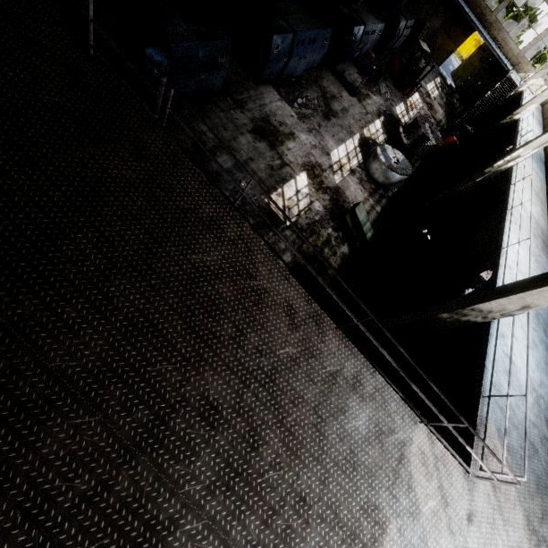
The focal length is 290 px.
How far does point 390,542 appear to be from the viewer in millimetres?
3169

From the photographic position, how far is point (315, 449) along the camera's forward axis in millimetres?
3128

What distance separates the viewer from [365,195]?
1320cm

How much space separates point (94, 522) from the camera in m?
2.07

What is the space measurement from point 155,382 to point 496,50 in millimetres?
35599

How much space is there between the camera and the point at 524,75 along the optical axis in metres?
25.7

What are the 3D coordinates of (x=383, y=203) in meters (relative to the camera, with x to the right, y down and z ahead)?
(5.28, -3.40, 13.79)

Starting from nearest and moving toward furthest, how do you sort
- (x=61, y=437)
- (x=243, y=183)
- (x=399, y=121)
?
1. (x=61, y=437)
2. (x=243, y=183)
3. (x=399, y=121)

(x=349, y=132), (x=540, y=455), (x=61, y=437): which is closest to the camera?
(x=61, y=437)

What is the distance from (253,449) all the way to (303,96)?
14421mm

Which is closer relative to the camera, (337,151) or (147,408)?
(147,408)

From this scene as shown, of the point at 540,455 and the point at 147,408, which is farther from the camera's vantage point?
the point at 540,455

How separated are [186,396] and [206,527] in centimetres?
106

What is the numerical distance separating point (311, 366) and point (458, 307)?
480 centimetres

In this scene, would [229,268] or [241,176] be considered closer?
[229,268]

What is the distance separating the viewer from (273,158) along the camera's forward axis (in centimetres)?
1086

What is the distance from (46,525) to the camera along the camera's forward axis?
1.95 metres

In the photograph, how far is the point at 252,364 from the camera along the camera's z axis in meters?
3.12

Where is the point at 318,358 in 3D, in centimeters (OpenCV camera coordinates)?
(56, 107, 359)

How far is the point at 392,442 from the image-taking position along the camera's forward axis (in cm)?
370

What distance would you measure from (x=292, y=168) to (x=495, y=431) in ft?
32.2

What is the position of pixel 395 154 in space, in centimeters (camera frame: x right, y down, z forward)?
(595, -587, 1405)

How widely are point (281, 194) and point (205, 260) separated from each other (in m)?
7.65
